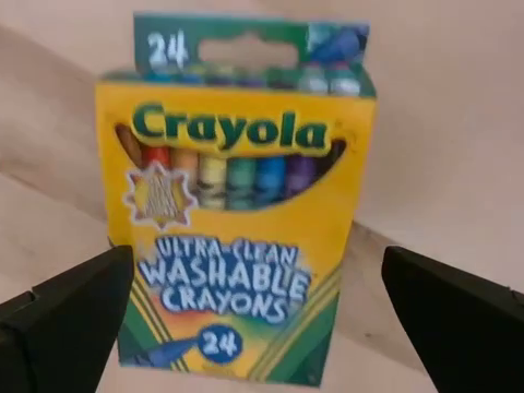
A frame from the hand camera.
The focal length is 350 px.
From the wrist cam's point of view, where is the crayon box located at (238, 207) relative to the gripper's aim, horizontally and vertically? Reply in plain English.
It needs 1.0 cm left and 1.3 cm up.

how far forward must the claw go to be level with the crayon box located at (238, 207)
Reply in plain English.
Roughly 0.8 cm.

